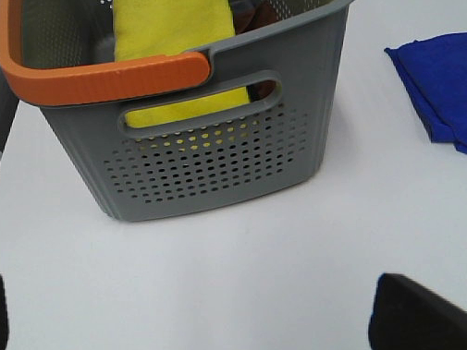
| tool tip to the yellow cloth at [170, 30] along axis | 17.0 inches |
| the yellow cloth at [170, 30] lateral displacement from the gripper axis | left 0.7 inches |
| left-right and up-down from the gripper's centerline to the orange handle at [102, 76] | left 2.0 inches and up 1.4 inches |
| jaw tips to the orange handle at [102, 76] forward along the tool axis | 7.1 inches |
